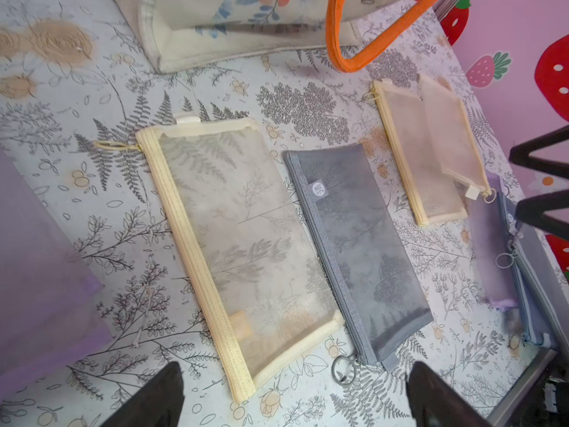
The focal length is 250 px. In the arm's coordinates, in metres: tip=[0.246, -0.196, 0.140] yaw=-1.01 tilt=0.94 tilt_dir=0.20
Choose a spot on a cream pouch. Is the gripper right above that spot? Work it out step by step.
Cream pouch: pixel (264, 295)
Where the gripper would land: (231, 354)
Error right in the image ≈ 0.027 m
Error up in the image ≈ 0.045 m
Image right, in the arm's axes = (cos(yaw), sin(yaw)) = (cos(-1.01), sin(-1.01)) = (0.532, -0.847)
Image up, in the arm's axes = (-sin(yaw), cos(yaw)) = (0.847, 0.532)
Move = error right × image right + error up × image up = 0.027 × (0.532, -0.847) + 0.045 × (0.847, 0.532) = (0.052, 0.001) m
Goal = tip + move = (0.246, -0.196) + (0.052, 0.001) = (0.298, -0.195) m
Distance to move = √(0.052² + 0.001²) = 0.052 m
Lined up (within 0.02 m)? 0.052 ≥ 0.02, so no
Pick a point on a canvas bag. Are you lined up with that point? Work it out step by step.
Canvas bag: pixel (193, 29)
Where the gripper would land: (231, 354)
Error right in the image ≈ -0.070 m
Error up in the image ≈ 0.292 m
Image right, in the arm's axes = (cos(yaw), sin(yaw)) = (cos(-1.01), sin(-1.01)) = (0.532, -0.847)
Image up, in the arm's axes = (-sin(yaw), cos(yaw)) = (0.847, 0.532)
Move = error right × image right + error up × image up = -0.070 × (0.532, -0.847) + 0.292 × (0.847, 0.532) = (0.210, 0.215) m
Goal = tip + move = (0.246, -0.196) + (0.210, 0.215) = (0.456, 0.019) m
Distance to move = √(0.210² + 0.215²) = 0.301 m
Lined up (within 0.02 m)? 0.301 ≥ 0.02, so no
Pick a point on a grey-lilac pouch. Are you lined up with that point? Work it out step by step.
Grey-lilac pouch: pixel (367, 263)
Where the gripper would land: (231, 354)
Error right in the image ≈ 0.150 m
Error up in the image ≈ 0.085 m
Image right, in the arm's axes = (cos(yaw), sin(yaw)) = (cos(-1.01), sin(-1.01)) = (0.532, -0.847)
Image up, in the arm's axes = (-sin(yaw), cos(yaw)) = (0.847, 0.532)
Move = error right × image right + error up × image up = 0.150 × (0.532, -0.847) + 0.085 × (0.847, 0.532) = (0.152, -0.082) m
Goal = tip + move = (0.246, -0.196) + (0.152, -0.082) = (0.398, -0.278) m
Distance to move = √(0.152² + (-0.082)²) = 0.173 m
Lined up (within 0.02 m)? 0.173 ≥ 0.02, so no
